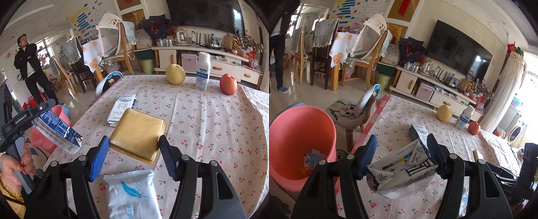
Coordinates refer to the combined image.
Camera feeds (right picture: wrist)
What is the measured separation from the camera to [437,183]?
0.671 ft

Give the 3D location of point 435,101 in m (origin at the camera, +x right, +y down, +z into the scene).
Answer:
(0.517, -0.131, 1.527)

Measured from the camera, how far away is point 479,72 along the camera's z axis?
4.611ft

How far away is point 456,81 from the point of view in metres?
1.58

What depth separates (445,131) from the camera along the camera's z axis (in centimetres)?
41.9

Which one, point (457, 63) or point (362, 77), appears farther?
point (362, 77)

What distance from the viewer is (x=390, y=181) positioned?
6.9cm

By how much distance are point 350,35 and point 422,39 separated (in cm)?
109.5

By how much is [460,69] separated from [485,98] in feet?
2.55

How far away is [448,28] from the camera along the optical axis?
1145 millimetres

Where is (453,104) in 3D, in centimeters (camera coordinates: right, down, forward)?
(83.0, -9.8, 150.6)

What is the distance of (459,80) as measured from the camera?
160.8 centimetres

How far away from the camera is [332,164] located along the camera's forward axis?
63 mm

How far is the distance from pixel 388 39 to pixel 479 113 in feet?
6.32

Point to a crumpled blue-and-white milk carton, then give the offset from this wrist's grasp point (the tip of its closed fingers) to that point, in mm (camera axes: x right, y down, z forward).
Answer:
[403,172], offset (2, 17, -55)

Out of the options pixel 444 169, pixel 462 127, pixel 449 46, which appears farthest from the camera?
pixel 449 46

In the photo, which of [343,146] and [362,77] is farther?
[362,77]

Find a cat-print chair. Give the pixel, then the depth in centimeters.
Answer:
(348,111), 58.6 centimeters

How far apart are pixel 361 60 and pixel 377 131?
1.21m

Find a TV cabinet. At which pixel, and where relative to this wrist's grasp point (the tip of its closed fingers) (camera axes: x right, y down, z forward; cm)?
[437, 91], offset (53.0, -31.9, 133.9)

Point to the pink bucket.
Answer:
(294, 135)
